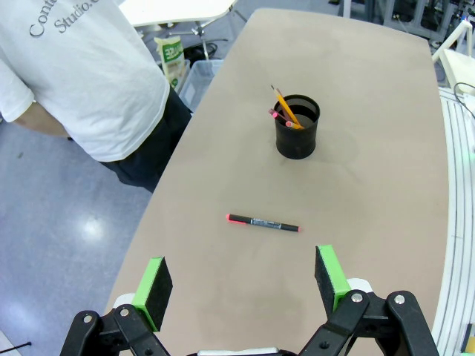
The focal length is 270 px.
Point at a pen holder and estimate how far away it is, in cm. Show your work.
Pixel: (295, 144)
Opposite edges: (292, 158), (300, 95)
Size in the image = √((300 - 292)² + (158 - 95)²) = 64 px
Real size ≈ 12.4 cm
Distance from the camera = focal length · real size / size in the image = 270 · 12.4 / 64 = 52.3 cm
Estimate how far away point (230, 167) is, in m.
0.547
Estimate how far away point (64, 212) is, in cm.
175.3
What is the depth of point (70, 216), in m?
1.729
